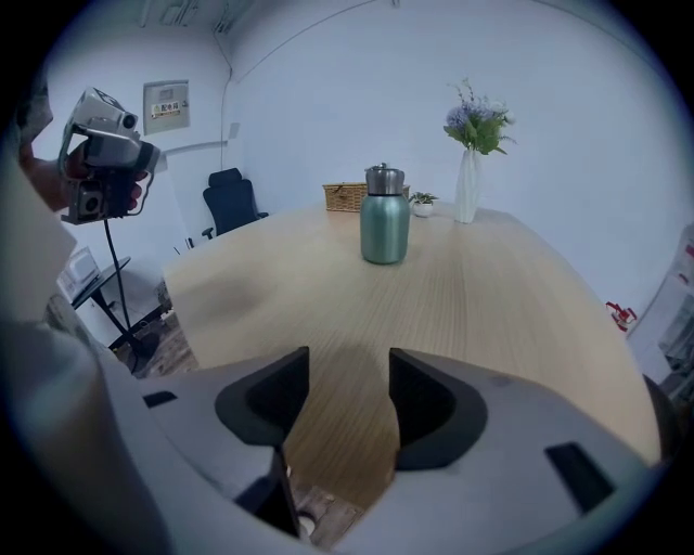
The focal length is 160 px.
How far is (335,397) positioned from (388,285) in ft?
0.485

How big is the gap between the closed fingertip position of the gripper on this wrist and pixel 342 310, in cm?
7.7

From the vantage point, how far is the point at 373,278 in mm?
232

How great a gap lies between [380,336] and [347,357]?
37 millimetres

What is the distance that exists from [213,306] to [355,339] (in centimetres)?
20.9

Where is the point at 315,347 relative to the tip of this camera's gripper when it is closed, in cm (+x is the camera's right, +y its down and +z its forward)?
(-2.4, 1.9, 3.8)

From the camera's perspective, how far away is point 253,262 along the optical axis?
300 millimetres

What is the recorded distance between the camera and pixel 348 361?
5.17 inches

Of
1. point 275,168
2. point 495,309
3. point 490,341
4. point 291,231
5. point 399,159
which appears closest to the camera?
point 490,341

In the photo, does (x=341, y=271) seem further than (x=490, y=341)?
Yes

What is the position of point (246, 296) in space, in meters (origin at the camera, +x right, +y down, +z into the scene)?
(-0.146, 0.036, 0.214)

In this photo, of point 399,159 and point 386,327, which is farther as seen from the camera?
point 399,159

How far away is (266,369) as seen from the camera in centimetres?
6.4

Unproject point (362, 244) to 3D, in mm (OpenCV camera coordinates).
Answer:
(24, -43, 261)

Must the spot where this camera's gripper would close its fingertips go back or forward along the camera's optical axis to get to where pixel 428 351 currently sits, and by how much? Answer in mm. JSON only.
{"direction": "forward", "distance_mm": 25}

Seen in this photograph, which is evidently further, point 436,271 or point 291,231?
point 291,231

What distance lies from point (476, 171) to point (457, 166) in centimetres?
48.3

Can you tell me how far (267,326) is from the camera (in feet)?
0.550

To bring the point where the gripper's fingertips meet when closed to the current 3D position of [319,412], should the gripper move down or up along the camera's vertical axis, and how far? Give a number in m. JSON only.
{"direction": "down", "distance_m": 0.049}

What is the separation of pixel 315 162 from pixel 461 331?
1341mm

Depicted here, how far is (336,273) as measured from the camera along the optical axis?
248 millimetres

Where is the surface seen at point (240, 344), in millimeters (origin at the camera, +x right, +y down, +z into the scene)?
(-114, 77, 147)

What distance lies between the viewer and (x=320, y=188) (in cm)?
118.0

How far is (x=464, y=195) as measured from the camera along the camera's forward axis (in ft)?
1.308

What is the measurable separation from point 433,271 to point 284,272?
23.7 cm

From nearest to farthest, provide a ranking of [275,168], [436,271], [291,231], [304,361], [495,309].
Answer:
[304,361] → [495,309] → [436,271] → [291,231] → [275,168]

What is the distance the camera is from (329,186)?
585mm
